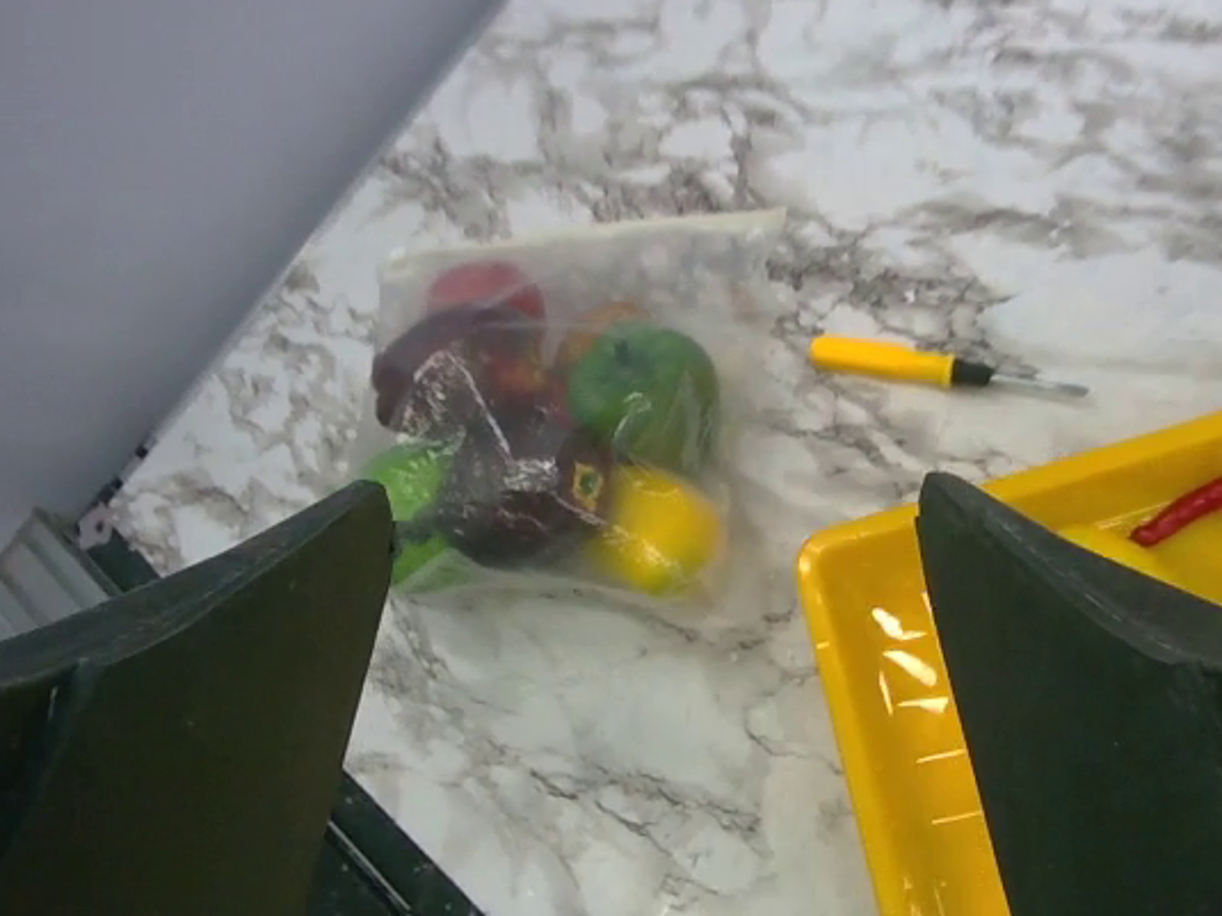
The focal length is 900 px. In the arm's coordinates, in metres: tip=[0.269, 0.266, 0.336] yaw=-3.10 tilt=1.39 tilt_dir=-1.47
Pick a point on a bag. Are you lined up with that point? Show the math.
Bag: pixel (558, 387)
Spot straight below the gripper: (905, 741)
Gap right in the picture: about -0.134 m
Gap up in the picture: about 0.157 m
Picture right, in the arm's axes = (cos(yaw), sin(yaw)) = (cos(-3.10), sin(-3.10)) = (-0.999, -0.042)
Picture up, in the arm's axes = (-sin(yaw), cos(yaw)) = (0.042, -0.999)
Move = gap right * picture right + gap up * picture up = -0.134 * (-0.999, -0.042) + 0.157 * (0.042, -0.999) = (0.140, -0.151) m
New position = tip + move = (0.269, 0.266) + (0.140, -0.151) = (0.409, 0.115) m
Distance to move = sqrt(0.140^2 + (-0.151)^2) = 0.206 m
Lined up (within 0.02 m)? 0.206 >= 0.02, so no
